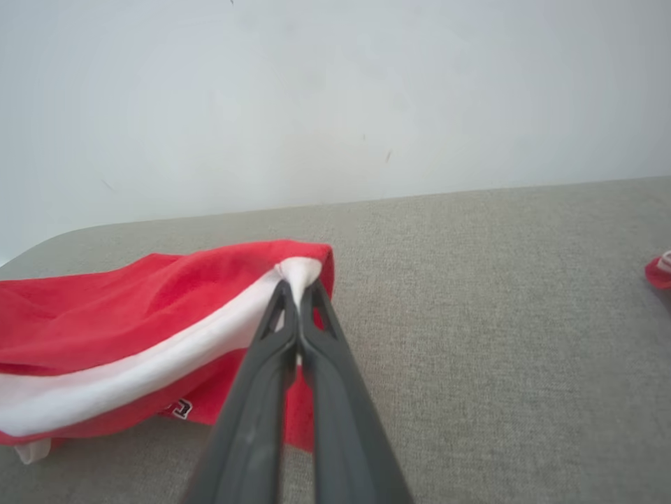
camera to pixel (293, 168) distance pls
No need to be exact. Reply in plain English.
Pixel (293, 168) is at a depth of 549 mm.
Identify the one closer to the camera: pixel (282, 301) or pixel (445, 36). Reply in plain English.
Comparing how far pixel (282, 301) and pixel (445, 36) are from the camera, the nearer is pixel (282, 301).
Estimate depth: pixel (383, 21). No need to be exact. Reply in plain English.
Along the camera's viewing axis, pixel (383, 21) is 417 mm out.
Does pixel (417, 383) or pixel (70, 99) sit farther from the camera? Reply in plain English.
From the camera's viewpoint, the farther of pixel (417, 383) and pixel (70, 99) is pixel (70, 99).
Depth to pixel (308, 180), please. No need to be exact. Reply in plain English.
In camera coordinates, pixel (308, 180) has a depth of 557 mm.
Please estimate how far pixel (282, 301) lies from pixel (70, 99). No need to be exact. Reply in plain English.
The straight-line distance between pixel (282, 301) and pixel (70, 99) is 698 mm.
